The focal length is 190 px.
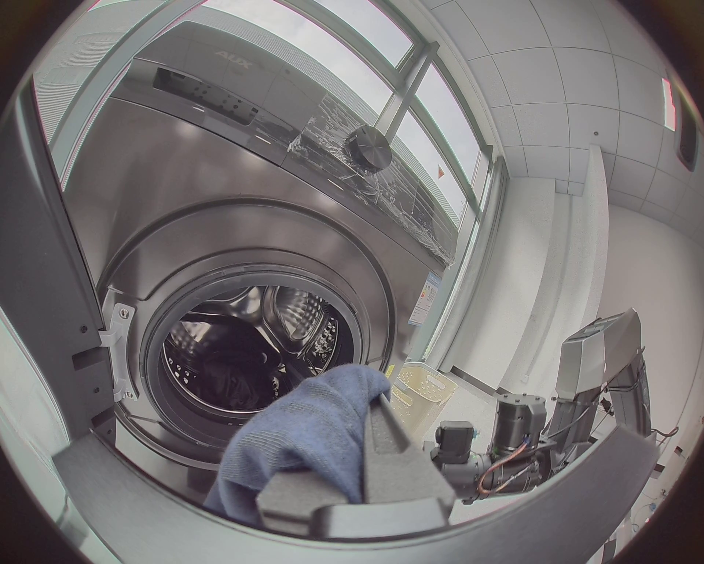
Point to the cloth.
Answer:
(309, 434)

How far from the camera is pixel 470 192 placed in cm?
182.0

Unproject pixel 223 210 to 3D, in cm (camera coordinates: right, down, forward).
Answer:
(-12.1, -6.7, 15.4)

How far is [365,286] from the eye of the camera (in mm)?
282

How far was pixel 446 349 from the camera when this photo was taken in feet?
6.239

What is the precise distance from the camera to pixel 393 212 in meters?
0.257

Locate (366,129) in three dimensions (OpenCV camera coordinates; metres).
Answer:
(0.018, -0.183, 0.192)

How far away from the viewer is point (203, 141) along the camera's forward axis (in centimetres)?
11.9

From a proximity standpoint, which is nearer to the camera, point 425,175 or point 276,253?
point 276,253

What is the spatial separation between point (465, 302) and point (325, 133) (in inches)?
82.83

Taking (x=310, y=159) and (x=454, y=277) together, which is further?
(x=454, y=277)

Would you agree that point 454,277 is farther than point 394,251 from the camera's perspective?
Yes

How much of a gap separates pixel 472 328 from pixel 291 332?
2.144 metres

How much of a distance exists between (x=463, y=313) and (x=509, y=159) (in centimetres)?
222.1

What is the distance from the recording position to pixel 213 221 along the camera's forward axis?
0.499 feet

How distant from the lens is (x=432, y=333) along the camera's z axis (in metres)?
1.920

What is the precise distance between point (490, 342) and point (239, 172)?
8.031 feet

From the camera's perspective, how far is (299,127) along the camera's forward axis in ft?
0.506
